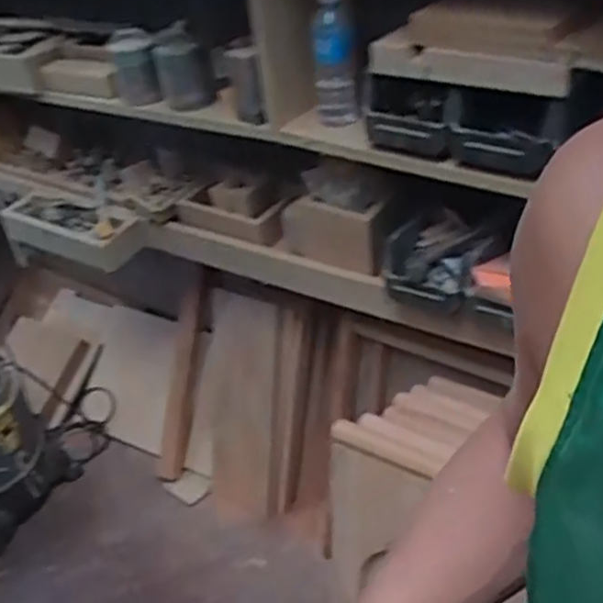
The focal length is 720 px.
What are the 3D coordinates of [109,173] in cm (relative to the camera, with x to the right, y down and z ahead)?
(-40.0, -26.8, 151.8)

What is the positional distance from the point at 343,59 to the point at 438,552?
809mm

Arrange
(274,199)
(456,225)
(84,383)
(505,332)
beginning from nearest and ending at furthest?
(505,332) → (456,225) → (274,199) → (84,383)

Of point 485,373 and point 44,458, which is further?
point 44,458

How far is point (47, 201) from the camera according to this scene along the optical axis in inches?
63.07

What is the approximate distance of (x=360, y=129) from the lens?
110.9 cm

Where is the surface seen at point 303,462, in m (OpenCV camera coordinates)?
(0.004, 0.382, 1.693)

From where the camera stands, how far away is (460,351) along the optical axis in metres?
1.212

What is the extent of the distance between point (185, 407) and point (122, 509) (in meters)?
0.304

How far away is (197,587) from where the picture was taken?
1606 millimetres

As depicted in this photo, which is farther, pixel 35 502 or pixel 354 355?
pixel 35 502

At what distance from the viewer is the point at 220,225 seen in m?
1.353

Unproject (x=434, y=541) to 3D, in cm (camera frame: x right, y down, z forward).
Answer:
(8.4, 15.1, 44.4)

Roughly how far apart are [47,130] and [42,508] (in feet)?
2.988

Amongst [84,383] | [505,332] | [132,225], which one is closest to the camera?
[505,332]

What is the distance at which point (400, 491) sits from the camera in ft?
3.723

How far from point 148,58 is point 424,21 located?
0.505 meters

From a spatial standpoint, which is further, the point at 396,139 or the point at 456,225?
the point at 456,225

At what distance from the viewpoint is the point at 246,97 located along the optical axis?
1067 mm

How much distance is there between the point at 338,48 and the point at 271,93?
11.8 cm

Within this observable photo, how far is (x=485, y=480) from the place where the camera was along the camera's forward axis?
445 millimetres

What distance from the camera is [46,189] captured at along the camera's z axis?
1645 millimetres

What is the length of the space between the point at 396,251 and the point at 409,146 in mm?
220
